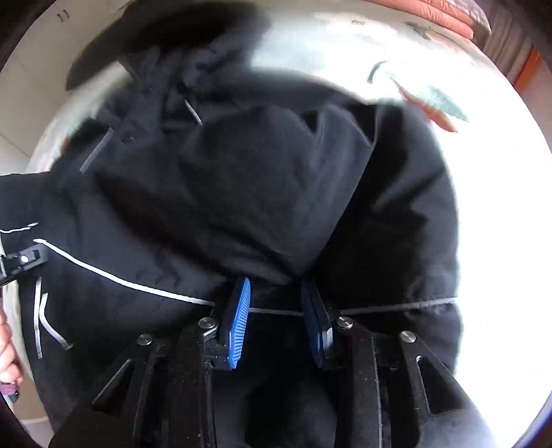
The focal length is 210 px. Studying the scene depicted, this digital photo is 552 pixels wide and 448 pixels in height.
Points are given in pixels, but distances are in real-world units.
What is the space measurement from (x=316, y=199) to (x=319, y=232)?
20 millimetres

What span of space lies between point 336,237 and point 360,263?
2.2 centimetres

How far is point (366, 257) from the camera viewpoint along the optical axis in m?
0.12

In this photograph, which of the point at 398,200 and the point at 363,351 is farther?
the point at 398,200

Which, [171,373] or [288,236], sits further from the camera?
[288,236]

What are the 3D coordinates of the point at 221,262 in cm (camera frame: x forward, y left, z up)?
(12.7, 3.4, -2.2)

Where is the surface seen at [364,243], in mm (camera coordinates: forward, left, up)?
(124, -55, -10)

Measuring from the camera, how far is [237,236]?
127 mm

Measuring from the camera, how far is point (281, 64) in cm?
18.7

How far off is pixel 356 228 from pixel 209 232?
9.4cm

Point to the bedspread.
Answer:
(483, 103)

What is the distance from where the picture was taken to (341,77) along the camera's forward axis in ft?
0.57

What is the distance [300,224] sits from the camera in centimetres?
12.4

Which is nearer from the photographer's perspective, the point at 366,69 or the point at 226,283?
the point at 226,283

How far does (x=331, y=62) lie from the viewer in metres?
0.18

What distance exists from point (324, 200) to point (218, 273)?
0.264 feet

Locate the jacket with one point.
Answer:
[259, 179]

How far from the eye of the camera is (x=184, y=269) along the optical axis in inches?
5.19

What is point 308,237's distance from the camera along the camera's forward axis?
0.12 metres
